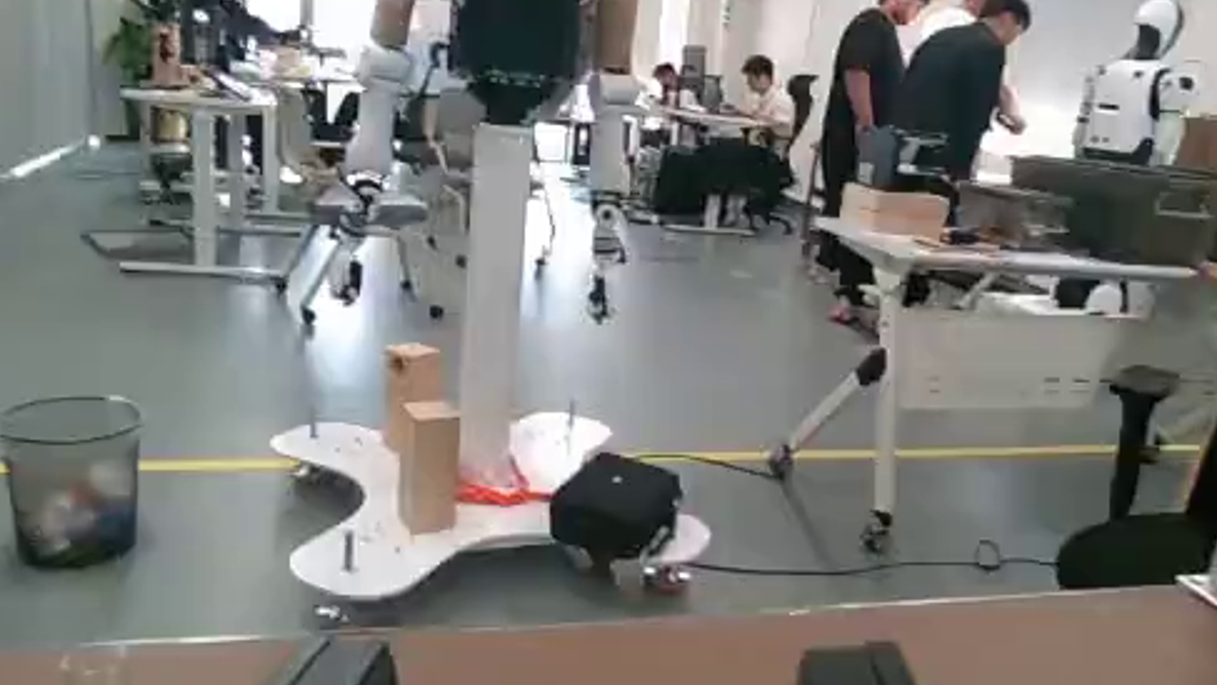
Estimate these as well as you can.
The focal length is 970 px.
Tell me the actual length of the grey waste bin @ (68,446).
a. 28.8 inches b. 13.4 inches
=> b.
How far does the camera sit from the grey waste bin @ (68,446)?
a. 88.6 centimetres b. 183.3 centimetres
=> b.
